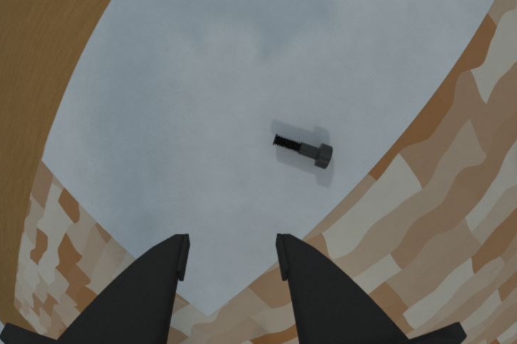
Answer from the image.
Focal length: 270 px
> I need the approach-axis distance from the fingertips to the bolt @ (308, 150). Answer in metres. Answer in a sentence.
In the pointing direction, the distance still to close between the jaws and the bolt @ (308, 150) is 0.071 metres.
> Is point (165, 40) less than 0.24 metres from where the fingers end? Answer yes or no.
yes
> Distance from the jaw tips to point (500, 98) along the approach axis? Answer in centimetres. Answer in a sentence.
Point (500, 98) lies ahead of the gripper tips, along the gripper axis, by 5.5 centimetres.
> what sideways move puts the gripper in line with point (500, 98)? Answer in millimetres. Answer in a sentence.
The TCP must translate sideways to align with point (500, 98), by 197 millimetres right.
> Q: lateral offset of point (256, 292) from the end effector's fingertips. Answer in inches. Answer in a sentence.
Measured left/right from the fingertips, point (256, 292) sits 0.8 inches right.
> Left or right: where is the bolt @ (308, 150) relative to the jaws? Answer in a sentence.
Measured against the claw, the bolt @ (308, 150) lies right.
